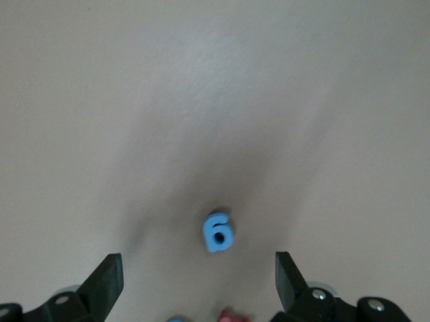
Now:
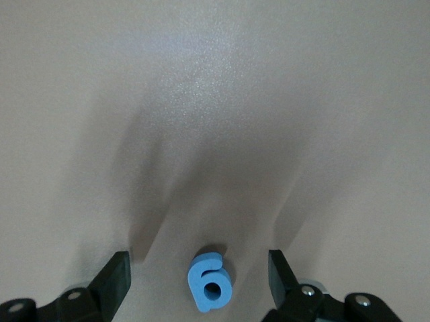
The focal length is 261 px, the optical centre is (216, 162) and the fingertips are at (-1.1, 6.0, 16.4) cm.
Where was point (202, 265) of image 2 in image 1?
[213, 220]
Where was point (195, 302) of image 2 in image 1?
[206, 245]
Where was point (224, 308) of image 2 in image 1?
[226, 250]
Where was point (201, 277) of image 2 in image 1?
[212, 228]
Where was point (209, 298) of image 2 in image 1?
[217, 242]
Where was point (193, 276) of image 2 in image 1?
[207, 227]
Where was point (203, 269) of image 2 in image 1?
[214, 222]
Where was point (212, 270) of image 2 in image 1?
[220, 223]
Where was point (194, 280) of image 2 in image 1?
[207, 230]
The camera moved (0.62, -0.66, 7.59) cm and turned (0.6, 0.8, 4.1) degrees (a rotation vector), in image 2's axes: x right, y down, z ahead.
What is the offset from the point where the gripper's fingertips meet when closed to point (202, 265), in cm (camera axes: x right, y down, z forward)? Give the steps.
Match in image 1: (213, 220)
Lens distortion: small
With the camera's turn undone = (213, 220) rotated by (-0.6, -0.8, -4.1) degrees = (214, 223)
Shift in y = 223 - 265 = -42 px
Pixels from centre = 223 - 162 = 61 px
Depth = (focal length · move down - pixels from centre · move ahead) / shift = (261 · (-0.66) - 61 · 7.59) / (-42) = (-172.26 - 462.99) / (-42) = -635.25 / (-42) = 15.1 cm
Right of the camera = (x - centre x) · depth / focal length = (202 - 216) · 15.1 / 261 = -0.8 cm
Down from the camera = (y - centre y) · depth / focal length = (265 - 162) · 15.1 / 261 = 6.0 cm
Offset = (right, down, depth) - fingertips = (-0.8, 6.0, 15.1) - (-1.1, 6.0, 16.4) = (0.3, 0.0, -1.3) cm
If I closed now, would that point be between the fingertips? yes
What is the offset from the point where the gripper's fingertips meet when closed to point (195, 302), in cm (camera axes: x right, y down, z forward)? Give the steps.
Match in image 1: (206, 245)
Lens distortion: small
With the camera's turn undone = (206, 245) rotated by (-0.6, -0.8, -4.1) degrees = (208, 249)
Shift in y = 249 - 302 = -53 px
Pixels from centre = 249 - 162 = 87 px
Depth = (focal length · move down - pixels from centre · move ahead) / shift = (261 · (-0.66) - 87 · 7.59) / (-53) = (-172.26 - 660.33) / (-53) = -832.59 / (-53) = 15.7 cm
Right of the camera = (x - centre x) · depth / focal length = (195 - 216) · 15.7 / 261 = -1.3 cm
Down from the camera = (y - centre y) · depth / focal length = (302 - 162) · 15.7 / 261 = 8.4 cm
Offset = (right, down, depth) - fingertips = (-1.3, 8.4, 15.7) - (-1.1, 6.0, 16.4) = (-0.2, 2.4, -0.7) cm
If I closed now, would that point be between the fingertips? no
